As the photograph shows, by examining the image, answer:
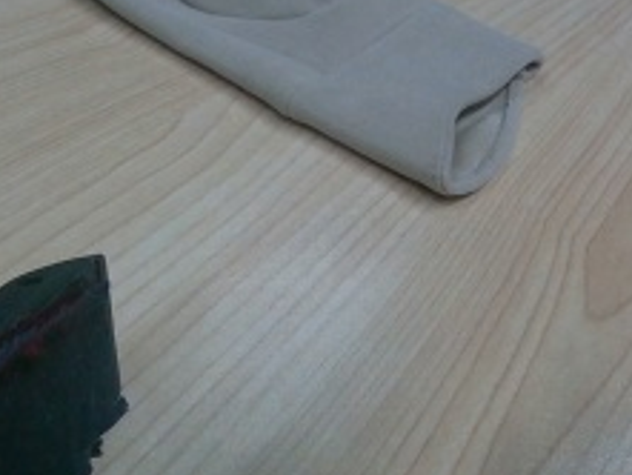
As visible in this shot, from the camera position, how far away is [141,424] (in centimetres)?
12.6

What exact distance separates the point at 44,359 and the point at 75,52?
0.573 ft

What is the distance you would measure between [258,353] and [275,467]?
2.7 centimetres

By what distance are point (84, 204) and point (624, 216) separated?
14.9 cm

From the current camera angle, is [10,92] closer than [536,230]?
No

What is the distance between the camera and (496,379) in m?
0.135

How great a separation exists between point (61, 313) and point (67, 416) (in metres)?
0.013

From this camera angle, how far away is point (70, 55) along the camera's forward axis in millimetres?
218

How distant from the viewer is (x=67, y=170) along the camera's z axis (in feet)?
0.584

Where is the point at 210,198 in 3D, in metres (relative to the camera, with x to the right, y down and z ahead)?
(-0.028, -0.010, 0.171)

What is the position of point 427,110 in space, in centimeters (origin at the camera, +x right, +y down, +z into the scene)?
(3.6, -4.1, 20.0)

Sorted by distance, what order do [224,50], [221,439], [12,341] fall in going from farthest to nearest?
1. [224,50]
2. [221,439]
3. [12,341]

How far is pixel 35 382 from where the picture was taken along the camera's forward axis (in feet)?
0.226

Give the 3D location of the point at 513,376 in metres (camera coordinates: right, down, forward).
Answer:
(0.044, 0.031, 0.136)

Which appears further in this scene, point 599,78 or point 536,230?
point 599,78

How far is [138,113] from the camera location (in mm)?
197

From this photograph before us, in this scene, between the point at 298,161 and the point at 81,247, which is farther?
the point at 298,161

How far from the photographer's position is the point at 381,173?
0.596 ft

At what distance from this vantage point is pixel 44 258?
0.155 m

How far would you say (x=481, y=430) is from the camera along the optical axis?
126 millimetres

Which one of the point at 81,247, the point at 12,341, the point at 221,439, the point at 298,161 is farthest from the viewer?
the point at 298,161

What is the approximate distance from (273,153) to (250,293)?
52 mm

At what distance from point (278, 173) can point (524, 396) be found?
0.091 metres
